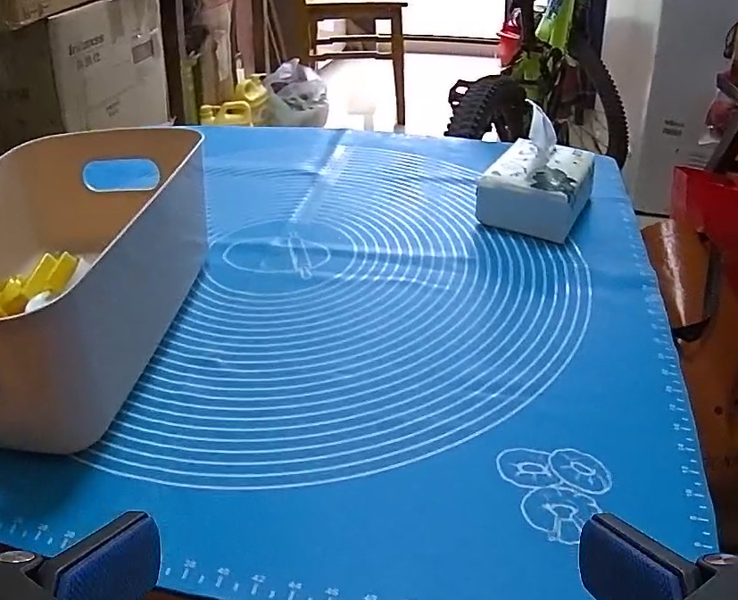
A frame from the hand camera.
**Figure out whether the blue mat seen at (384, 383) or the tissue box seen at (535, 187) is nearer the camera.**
The blue mat is closer to the camera.

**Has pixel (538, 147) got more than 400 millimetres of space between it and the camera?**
yes

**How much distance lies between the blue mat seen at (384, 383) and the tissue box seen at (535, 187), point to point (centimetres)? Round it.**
They're about 26 centimetres apart.

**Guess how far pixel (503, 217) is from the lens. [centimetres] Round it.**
61 centimetres.

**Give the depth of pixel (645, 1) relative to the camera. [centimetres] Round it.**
It's about 147 centimetres away.

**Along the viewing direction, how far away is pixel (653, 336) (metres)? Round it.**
The depth is 0.48 metres.

